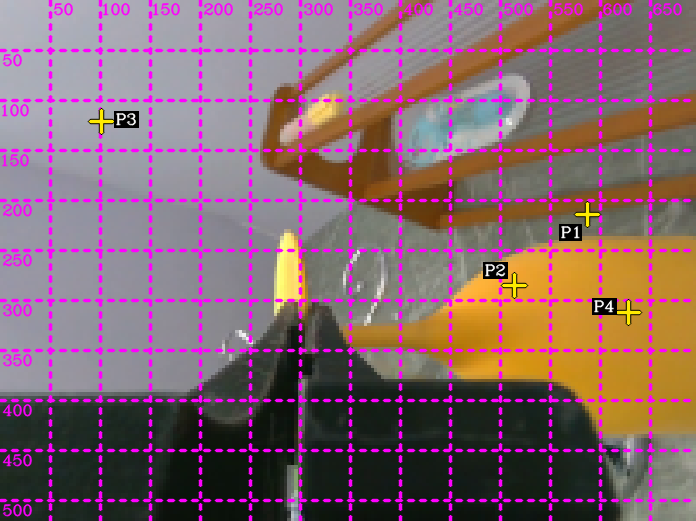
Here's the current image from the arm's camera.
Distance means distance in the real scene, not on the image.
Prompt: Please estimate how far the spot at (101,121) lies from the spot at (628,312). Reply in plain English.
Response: Measured in 3D, the distance from the spot at (101,121) to the spot at (628,312) is 805 mm.

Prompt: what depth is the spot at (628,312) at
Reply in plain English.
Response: The range from the camera to the spot at (628,312) is 161 mm.

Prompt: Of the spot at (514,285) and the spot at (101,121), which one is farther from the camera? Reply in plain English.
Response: Between the spot at (101,121) and the spot at (514,285), the object deeper in the scene is the spot at (101,121).

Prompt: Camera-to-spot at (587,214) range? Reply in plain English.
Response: Along the camera's viewing axis, the spot at (587,214) is 533 mm out.

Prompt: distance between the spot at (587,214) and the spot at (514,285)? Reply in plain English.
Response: The direct distance between the spot at (587,214) and the spot at (514,285) works out to 419 mm.

